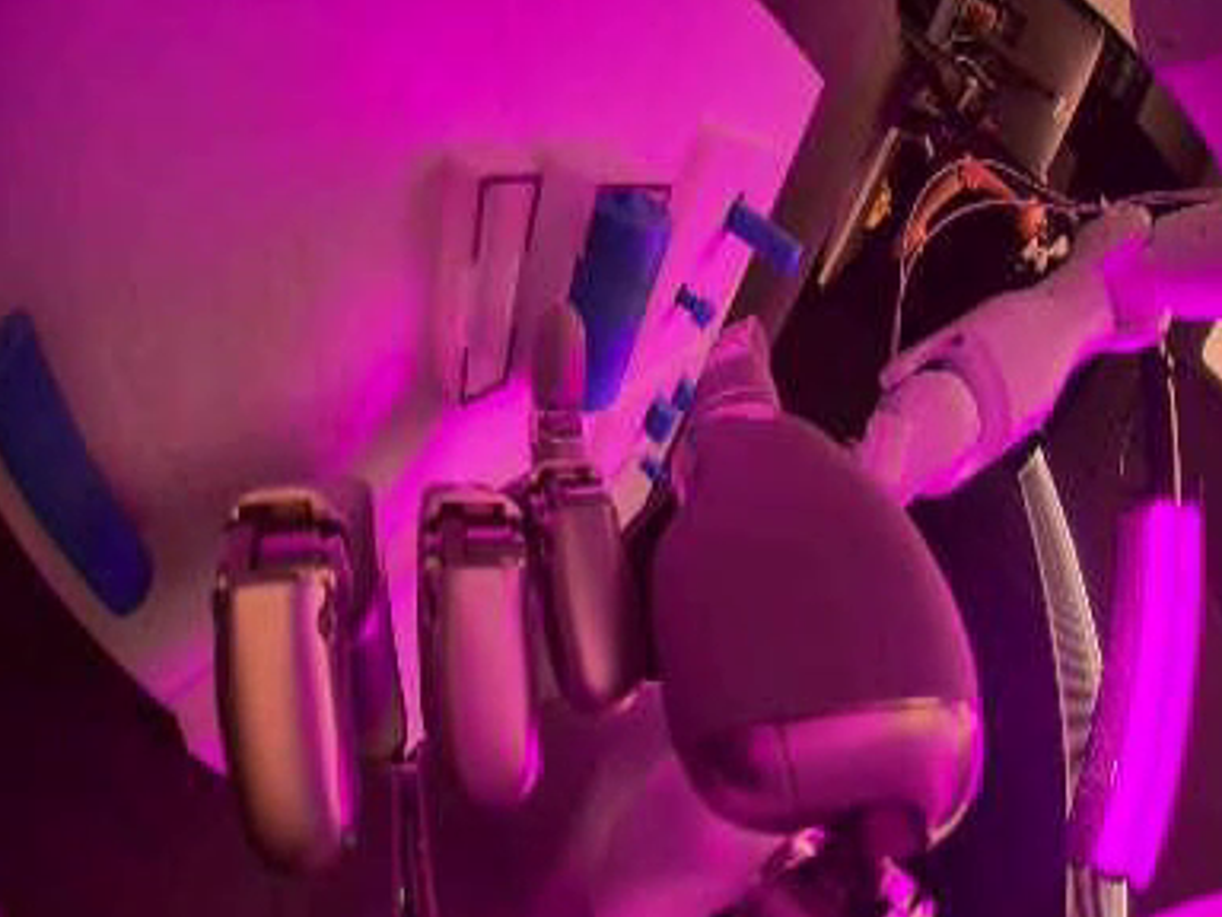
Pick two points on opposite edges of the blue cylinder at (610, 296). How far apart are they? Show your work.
Physical span ≈ 2.5 cm
Opposite edges: (570, 283), (645, 308)
Apparent span = √((645 − 570)² + (308 − 283)²) = 79 px
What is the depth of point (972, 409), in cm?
30.6
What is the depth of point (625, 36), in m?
0.10
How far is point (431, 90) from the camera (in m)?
0.07
